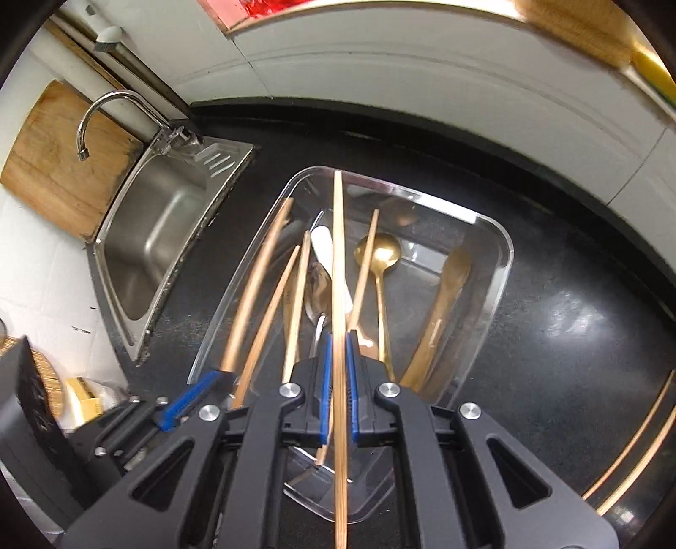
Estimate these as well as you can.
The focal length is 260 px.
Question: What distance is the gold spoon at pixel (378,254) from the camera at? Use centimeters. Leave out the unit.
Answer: 22.6

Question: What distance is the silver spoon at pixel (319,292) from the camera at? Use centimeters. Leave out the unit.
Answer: 23.1

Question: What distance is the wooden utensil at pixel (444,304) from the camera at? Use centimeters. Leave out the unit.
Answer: 20.0

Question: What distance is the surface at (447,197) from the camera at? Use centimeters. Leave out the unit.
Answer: 23.1

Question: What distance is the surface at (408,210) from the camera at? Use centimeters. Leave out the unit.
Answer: 20.9

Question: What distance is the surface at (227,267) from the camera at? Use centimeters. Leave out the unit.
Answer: 29.0

